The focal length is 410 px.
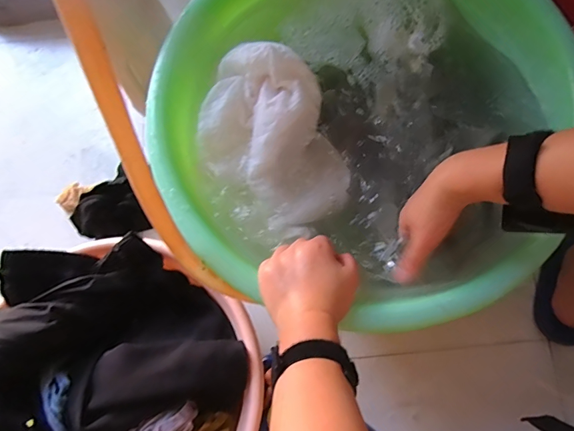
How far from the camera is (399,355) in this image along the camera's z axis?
0.61 metres

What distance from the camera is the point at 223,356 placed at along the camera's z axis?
47.8 centimetres

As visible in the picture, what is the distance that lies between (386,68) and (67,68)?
1.871 feet

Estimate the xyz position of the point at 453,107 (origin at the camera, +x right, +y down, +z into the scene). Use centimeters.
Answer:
(21.5, -14.0, 51.4)

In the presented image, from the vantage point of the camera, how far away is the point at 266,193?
0.48 m

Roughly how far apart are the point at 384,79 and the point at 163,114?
0.895ft

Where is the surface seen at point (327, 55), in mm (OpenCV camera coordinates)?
(54, -208, 530)

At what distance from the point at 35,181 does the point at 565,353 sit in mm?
871

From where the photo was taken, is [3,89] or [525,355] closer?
[525,355]

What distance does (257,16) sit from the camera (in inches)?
21.09

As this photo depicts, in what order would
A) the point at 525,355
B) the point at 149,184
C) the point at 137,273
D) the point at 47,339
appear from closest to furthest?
the point at 149,184 < the point at 47,339 < the point at 137,273 < the point at 525,355

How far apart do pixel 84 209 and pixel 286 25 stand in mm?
390

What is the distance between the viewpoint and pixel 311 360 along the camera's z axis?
11.82 inches

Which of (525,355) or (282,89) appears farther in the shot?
(525,355)

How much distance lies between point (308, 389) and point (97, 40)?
27.3 centimetres

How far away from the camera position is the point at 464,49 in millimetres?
533

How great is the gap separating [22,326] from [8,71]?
1.729 feet

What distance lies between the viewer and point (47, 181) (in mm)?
724

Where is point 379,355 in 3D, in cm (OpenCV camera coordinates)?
(13.8, 20.8, 60.3)

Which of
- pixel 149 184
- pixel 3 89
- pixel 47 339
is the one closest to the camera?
pixel 149 184

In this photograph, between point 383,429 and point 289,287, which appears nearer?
point 289,287

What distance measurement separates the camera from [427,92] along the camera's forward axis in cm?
52.0

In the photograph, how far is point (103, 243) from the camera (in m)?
0.54
